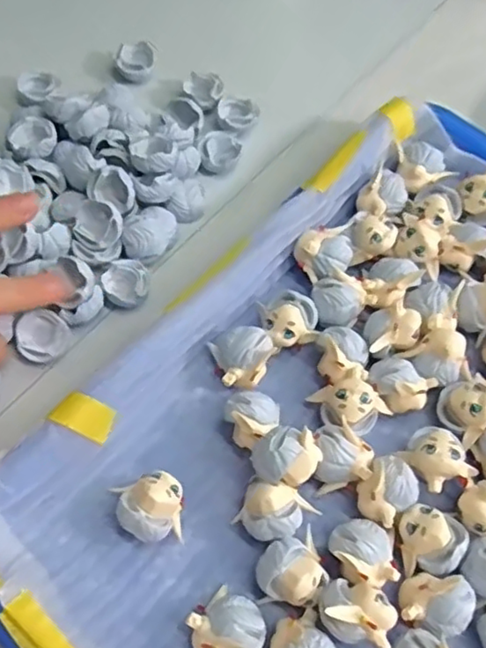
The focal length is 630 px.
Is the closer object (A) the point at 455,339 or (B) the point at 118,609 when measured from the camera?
(B) the point at 118,609

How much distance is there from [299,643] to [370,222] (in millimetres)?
199

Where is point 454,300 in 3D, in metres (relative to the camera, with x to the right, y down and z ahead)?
(0.101, -0.010, 0.304)

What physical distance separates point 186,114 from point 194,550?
235 millimetres

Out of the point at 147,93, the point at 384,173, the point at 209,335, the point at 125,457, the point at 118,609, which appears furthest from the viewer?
the point at 147,93

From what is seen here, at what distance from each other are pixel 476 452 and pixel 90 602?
0.587 feet

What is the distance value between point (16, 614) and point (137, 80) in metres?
0.296

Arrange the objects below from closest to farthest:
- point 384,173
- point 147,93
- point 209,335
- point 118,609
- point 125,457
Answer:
1. point 118,609
2. point 125,457
3. point 209,335
4. point 384,173
5. point 147,93

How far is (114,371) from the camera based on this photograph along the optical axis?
0.265 m

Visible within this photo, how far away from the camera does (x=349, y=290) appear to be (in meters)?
0.303

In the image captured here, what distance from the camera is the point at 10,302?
268 millimetres

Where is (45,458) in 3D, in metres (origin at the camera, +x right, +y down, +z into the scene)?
(-0.081, 0.055, 0.250)

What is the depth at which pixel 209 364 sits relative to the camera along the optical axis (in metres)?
0.298

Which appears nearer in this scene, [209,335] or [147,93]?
[209,335]

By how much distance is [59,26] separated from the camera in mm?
545

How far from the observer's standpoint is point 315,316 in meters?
0.300

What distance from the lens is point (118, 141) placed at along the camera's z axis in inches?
13.22

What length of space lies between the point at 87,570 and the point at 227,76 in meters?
0.514

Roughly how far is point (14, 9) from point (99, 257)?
12.02 inches

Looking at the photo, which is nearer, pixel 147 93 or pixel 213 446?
pixel 213 446

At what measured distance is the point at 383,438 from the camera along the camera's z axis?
28.9 centimetres

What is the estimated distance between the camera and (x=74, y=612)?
0.230m

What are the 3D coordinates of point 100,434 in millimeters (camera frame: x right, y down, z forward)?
(-61, 48, 263)
